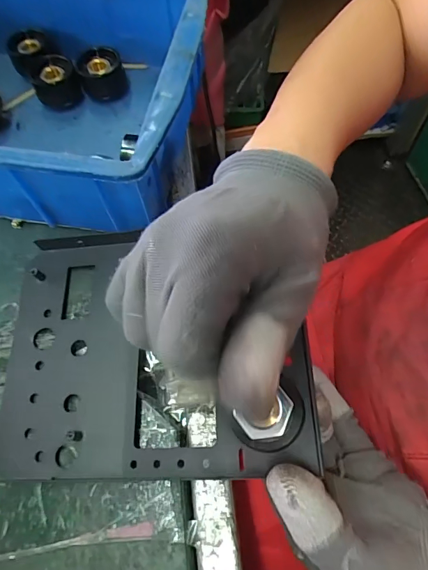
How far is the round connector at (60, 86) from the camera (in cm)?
34.1
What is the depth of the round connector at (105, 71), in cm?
34.3
